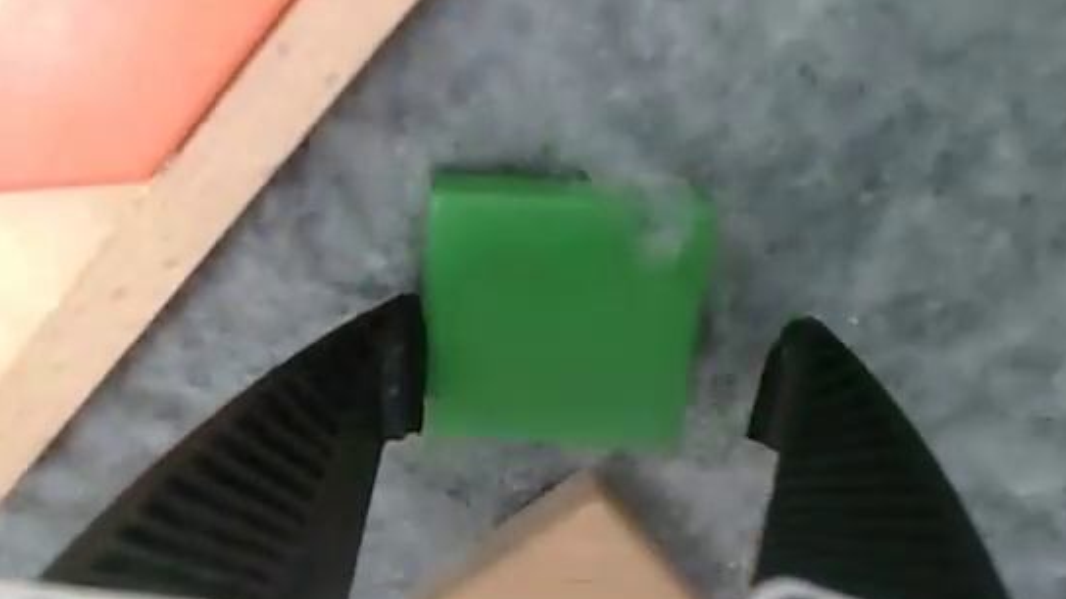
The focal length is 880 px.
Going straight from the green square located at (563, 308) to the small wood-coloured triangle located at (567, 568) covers 45mm.
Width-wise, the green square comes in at 36mm.
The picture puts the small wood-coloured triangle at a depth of 131mm.
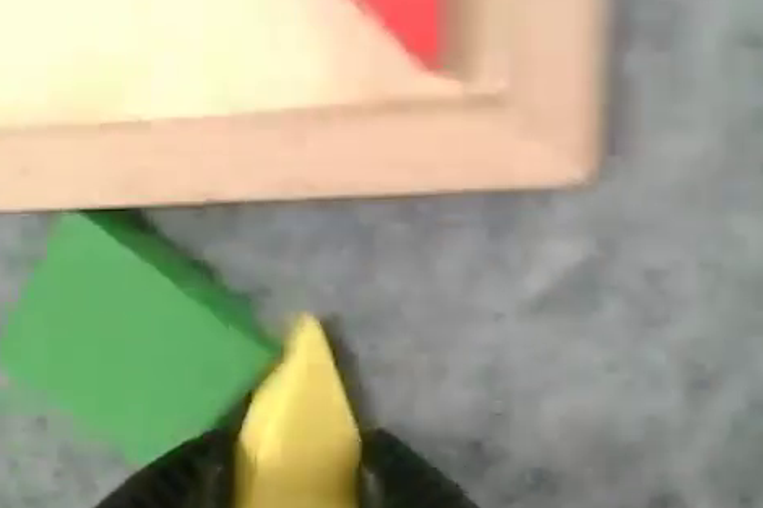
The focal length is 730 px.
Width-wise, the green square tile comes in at 37mm.
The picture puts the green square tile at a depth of 119mm.
